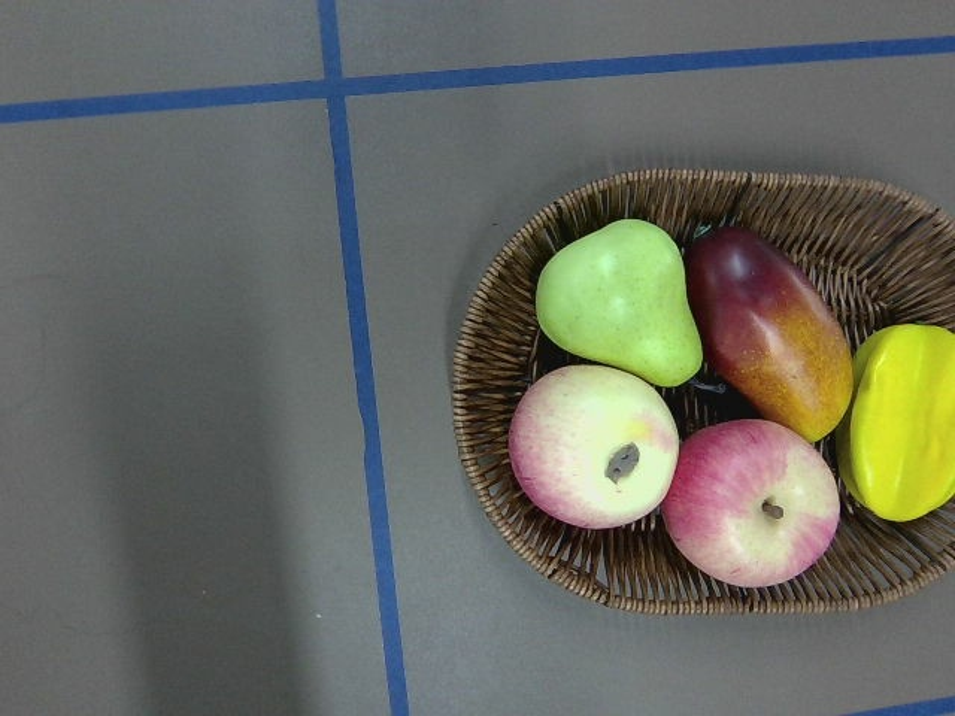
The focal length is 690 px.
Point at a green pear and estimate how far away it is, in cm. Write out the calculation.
Location: (612, 291)
Edge pixels: (542, 326), (685, 294)
Size in the image = √((685 - 542)² + (326 - 294)²) = 147 px
True size ≈ 7.0 cm
Depth = focal length · true size / size in the image = 690 · 7.0 / 147 = 32.9 cm
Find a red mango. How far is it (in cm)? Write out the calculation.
Location: (773, 339)
Edge pixels: (686, 250), (847, 406)
Size in the image = √((847 - 686)² + (406 - 250)²) = 224 px
True size ≈ 11.3 cm
Depth = focal length · true size / size in the image = 690 · 11.3 / 224 = 34.8 cm
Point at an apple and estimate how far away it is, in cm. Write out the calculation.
Location: (591, 439)
Edge pixels: (509, 446), (678, 446)
Size in the image = 678 - 509 = 169 px
True size ≈ 8.0 cm
Depth = focal length · true size / size in the image = 690 · 8.0 / 169 = 32.7 cm
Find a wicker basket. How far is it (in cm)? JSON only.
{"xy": [870, 242], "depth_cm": 38.4}
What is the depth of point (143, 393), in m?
0.38
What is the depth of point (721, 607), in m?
0.35
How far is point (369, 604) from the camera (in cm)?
38.8
